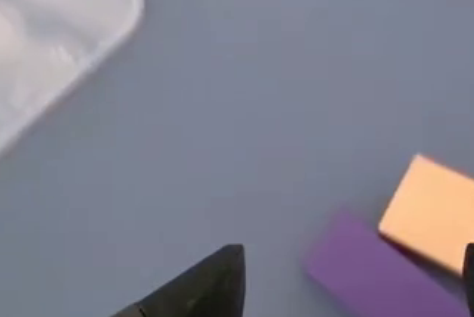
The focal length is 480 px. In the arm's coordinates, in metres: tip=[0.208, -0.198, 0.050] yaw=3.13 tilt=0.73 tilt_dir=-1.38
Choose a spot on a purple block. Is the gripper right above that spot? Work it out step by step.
Purple block: at (411, 311)
Spot straight below the gripper: (366, 292)
Error right in the picture ≈ 0.015 m
Error up in the picture ≈ -0.007 m
Picture right, in the arm's axes = (cos(yaw), sin(yaw)) = (cos(3.13), sin(3.13)) = (-1.000, 0.012)
Picture up, in the arm's axes = (-sin(yaw), cos(yaw)) = (-0.012, -1.000)
Move = error right * picture right + error up * picture up = 0.015 * (-1.000, 0.012) + (-0.007) * (-0.012, -1.000) = (-0.015, 0.007) m
Target = tip + move = (0.208, -0.198) + (-0.015, 0.007) = (0.193, -0.191) m
Length of the move = sqrt((-0.015)^2 + 0.007^2) = 0.017 m
Lined up (within 0.02 m)? 0.017 < 0.02, so yes
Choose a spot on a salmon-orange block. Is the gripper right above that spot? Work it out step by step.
Salmon-orange block: at (449, 213)
Spot straight below the gripper: (366, 292)
Error right in the picture ≈ 0.030 m
Error up in the picture ≈ 0.024 m
Picture right, in the arm's axes = (cos(yaw), sin(yaw)) = (cos(3.13), sin(3.13)) = (-1.000, 0.012)
Picture up, in the arm's axes = (-sin(yaw), cos(yaw)) = (-0.012, -1.000)
Move = error right * picture right + error up * picture up = 0.030 * (-1.000, 0.012) + 0.024 * (-0.012, -1.000) = (-0.030, -0.024) m
Target = tip + move = (0.208, -0.198) + (-0.030, -0.024) = (0.178, -0.222) m
Length of the move = sqrt((-0.030)^2 + (-0.024)^2) = 0.038 m
Lined up (within 0.02 m)? 0.038 >= 0.02, so no
